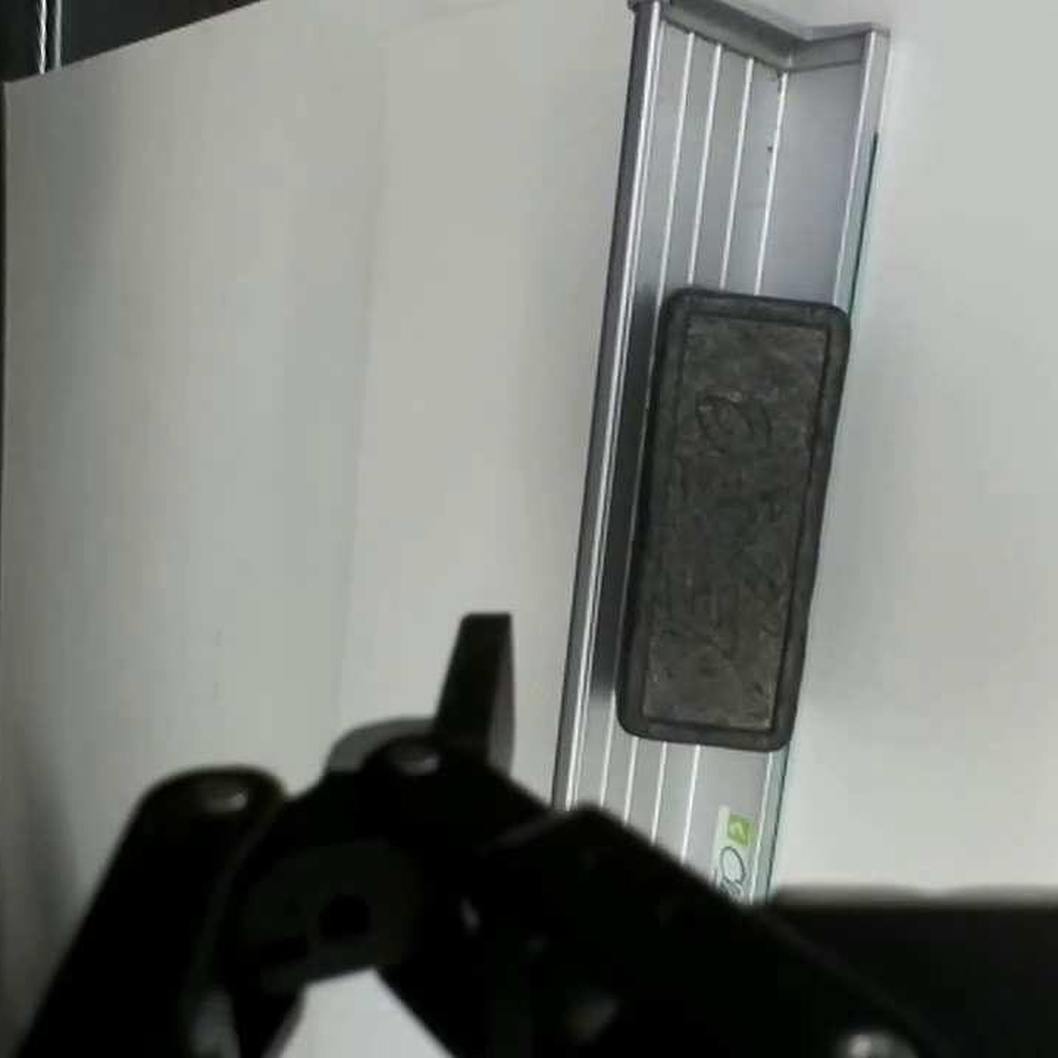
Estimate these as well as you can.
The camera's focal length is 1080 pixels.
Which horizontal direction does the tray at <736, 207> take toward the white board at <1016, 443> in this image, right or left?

Right

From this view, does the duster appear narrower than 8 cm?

Yes

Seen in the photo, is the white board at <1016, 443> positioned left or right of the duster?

Right

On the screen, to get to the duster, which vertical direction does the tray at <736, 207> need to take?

Down

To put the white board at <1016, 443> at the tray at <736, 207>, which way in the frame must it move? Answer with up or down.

Up

